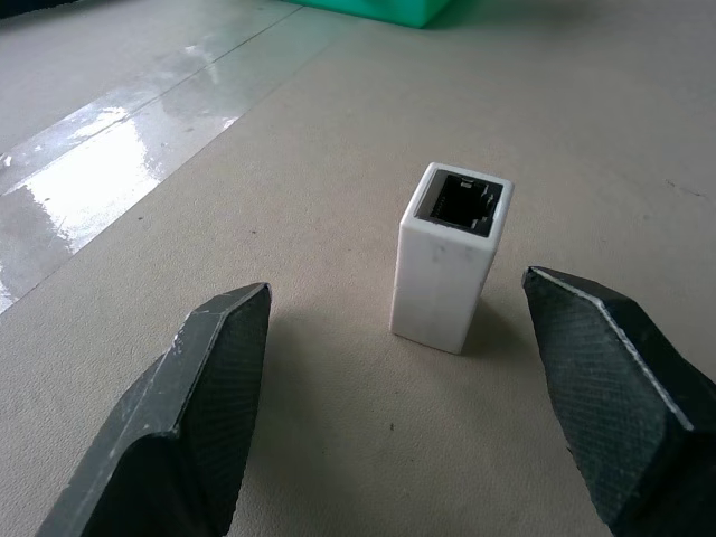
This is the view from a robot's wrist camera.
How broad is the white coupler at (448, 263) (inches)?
0.7
